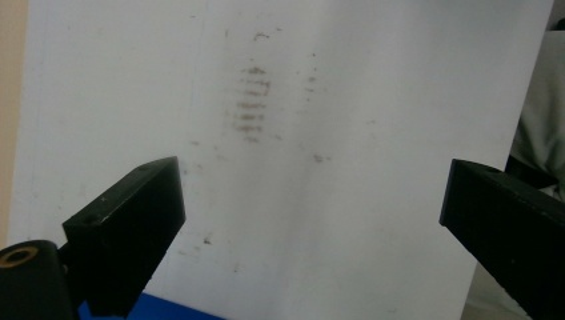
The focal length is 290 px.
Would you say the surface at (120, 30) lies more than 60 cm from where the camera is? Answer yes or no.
No
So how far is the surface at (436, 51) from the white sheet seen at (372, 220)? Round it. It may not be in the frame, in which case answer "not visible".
Close to 16 cm.
